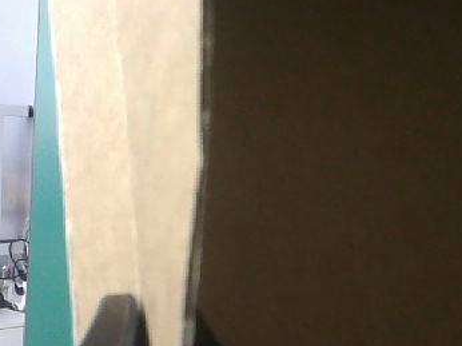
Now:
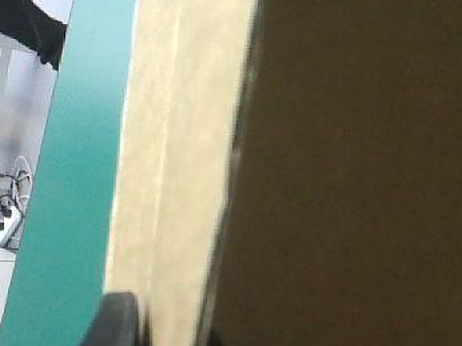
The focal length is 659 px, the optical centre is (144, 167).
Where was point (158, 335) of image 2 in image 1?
moved
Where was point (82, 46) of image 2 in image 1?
[47, 91]
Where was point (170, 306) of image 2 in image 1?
moved
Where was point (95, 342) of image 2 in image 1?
on the gripper
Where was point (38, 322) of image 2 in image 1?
out of view
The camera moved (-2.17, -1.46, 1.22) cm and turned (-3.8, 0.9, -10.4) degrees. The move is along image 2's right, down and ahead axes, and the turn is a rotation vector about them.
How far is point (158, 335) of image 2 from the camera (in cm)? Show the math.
In image 1: it moved, so can't triangulate
Depth: about 9.1 cm
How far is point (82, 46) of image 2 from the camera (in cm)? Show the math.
In image 1: (47, 91)
Lens distortion: small
With the camera's turn undone = (47, 91) rotated by (3.8, -0.9, 10.4) degrees = (55, 29)
Disparity in x = 55 - 82 = -27 px
Pixels from centre = 55 - 144 = -89 px
Depth = (focal length * move right - pixels from centre * move ahead) / disparity = (659 * (-2.17) - (-89) * 1.22) / (-27) = (-1430.03 - (-108.58)) / (-27) = -1321.45 / (-27) = 48.9 cm
